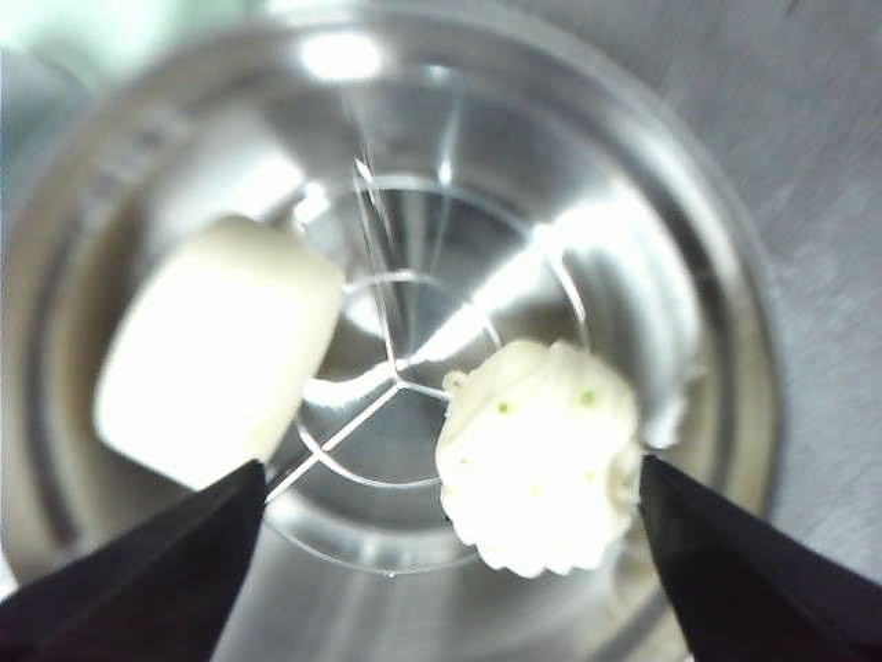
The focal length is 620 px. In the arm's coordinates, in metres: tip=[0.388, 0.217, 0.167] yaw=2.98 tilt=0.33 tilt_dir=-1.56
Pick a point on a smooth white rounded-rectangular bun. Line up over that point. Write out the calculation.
Smooth white rounded-rectangular bun: pixel (218, 352)
Going straight down, the gripper lands at: (460, 453)
Gap right in the image ≈ -0.048 m
Gap up in the image ≈ 0.025 m
Image right, in the arm's axes = (cos(yaw), sin(yaw)) = (cos(2.98), sin(2.98)) = (-0.987, 0.161)
Image up, in the arm's axes = (-sin(yaw), cos(yaw)) = (-0.161, -0.987)
Move = gap right · image right + gap up · image up = -0.048 · (-0.987, 0.161) + 0.025 · (-0.161, -0.987) = (0.043, -0.032) m
Goal = tip + move = (0.388, 0.217) + (0.043, -0.032) = (0.431, 0.185) m
Length of the move = √(0.043² + (-0.032)²) = 0.054 m
Lined up to begin with (within 0.02 m)? 0.054 ≥ 0.02, so no
